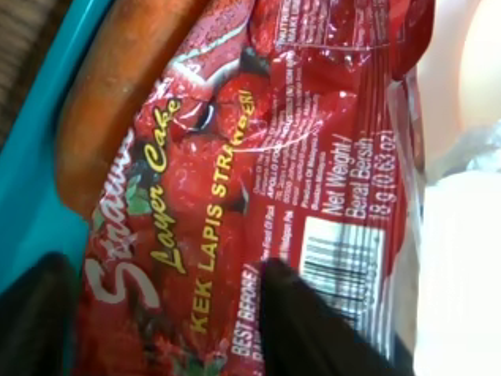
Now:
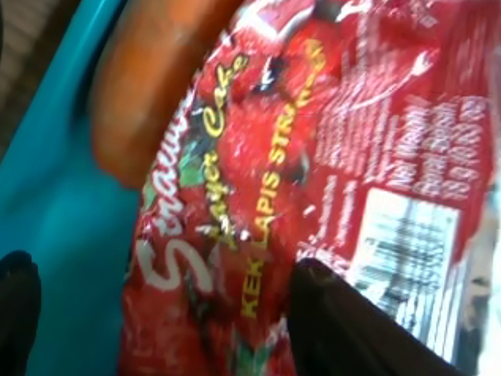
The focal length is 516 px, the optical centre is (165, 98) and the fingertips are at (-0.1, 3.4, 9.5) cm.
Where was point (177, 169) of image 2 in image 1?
[124, 199]
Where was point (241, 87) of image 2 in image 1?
[179, 128]
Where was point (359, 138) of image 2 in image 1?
[293, 172]
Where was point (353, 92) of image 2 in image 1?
[283, 132]
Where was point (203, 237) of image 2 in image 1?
[153, 261]
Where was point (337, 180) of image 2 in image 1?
[275, 210]
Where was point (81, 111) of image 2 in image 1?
[48, 152]
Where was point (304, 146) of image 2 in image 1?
[243, 180]
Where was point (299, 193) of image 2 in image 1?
[241, 222]
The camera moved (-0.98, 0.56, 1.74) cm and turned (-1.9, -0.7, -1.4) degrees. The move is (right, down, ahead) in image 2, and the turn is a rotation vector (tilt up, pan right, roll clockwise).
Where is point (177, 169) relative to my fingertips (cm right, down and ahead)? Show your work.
In image 1: (124, 199)
Lens distortion: small
With the camera's turn undone = (124, 199) rotated by (1.9, 0.7, 1.4) degrees = (128, 180)
Shift in x = 128 - 177 = -49 px
Pixels from centre = 128 - 165 = -37 px
Depth = (focal length * move right - pixels from centre * move ahead) / shift = (516 * (-0.98) - (-37) * 1.74) / (-49) = (-505.68 - (-64.38)) / (-49) = -441.3 / (-49) = 9.0 cm
Right of the camera = (x - centre x) * depth / focal length = (177 - 165) * 9.0 / 516 = 0.2 cm
Down from the camera = (y - centre y) * depth / focal length = (169 - 98) * 9.0 / 516 = 1.2 cm
From the fingertips = (right, down, depth) - fingertips = (0.2, 1.2, 9.0) - (-0.1, 3.4, 9.5) = (0.3, -2.2, -0.5) cm
If I closed now, would that point be between the fingertips? no
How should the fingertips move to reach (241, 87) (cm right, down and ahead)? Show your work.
In image 1: (179, 128)
Lens distortion: small
With the camera's turn undone = (179, 128) rotated by (1.9, 0.7, 1.4) degrees = (185, 111)
Shift in x = 185 - 241 = -56 px
Pixels from centre = 185 - 165 = 20 px
Depth = (focal length * move right - pixels from centre * move ahead) / shift = (516 * (-0.98) - 20 * 1.74) / (-56) = (-505.68 - 34.8) / (-56) = -540.48 / (-56) = 9.7 cm
Right of the camera = (x - centre x) * depth / focal length = (241 - 165) * 9.7 / 516 = 1.4 cm
Down from the camera = (y - centre y) * depth / focal length = (87 - 98) * 9.7 / 516 = -0.2 cm
From the fingertips = (right, down, depth) - fingertips = (1.4, -0.2, 9.7) - (-0.1, 3.4, 9.5) = (1.5, -3.6, 0.2) cm
If I closed now, would that point be between the fingertips? no
